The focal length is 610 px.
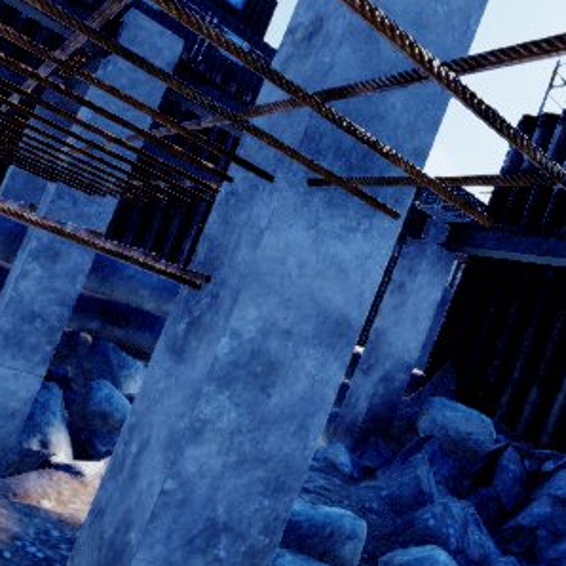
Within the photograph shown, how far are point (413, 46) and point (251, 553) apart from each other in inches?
85.9

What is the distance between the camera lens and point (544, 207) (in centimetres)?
1085

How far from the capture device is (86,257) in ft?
23.0

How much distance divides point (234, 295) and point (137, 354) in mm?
9136

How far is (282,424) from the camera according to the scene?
8.29 feet

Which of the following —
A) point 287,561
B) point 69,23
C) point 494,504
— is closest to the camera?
point 69,23

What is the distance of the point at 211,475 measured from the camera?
2.41 metres

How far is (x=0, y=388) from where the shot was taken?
22.3 ft

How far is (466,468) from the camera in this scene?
26.0ft

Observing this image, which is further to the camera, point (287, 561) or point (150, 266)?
point (287, 561)

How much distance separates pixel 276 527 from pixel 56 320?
500 cm

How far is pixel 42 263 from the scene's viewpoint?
6.82 m

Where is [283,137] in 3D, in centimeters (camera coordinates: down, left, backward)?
(-59, -2, -255)

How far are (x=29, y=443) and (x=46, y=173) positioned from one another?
9.62 feet

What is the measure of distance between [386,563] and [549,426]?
5.75 m

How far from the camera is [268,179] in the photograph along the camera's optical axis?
246 centimetres

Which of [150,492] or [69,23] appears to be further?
[150,492]

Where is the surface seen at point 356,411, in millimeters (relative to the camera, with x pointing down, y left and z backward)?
(2004, -1173, -9260)

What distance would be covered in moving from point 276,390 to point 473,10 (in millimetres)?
1908

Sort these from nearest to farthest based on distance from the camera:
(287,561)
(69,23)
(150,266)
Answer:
(69,23), (150,266), (287,561)

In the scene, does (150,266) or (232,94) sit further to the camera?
(232,94)

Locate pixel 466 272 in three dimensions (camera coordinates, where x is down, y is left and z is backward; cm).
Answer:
(-19, -370, -1174)

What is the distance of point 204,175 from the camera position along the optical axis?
42.7 feet
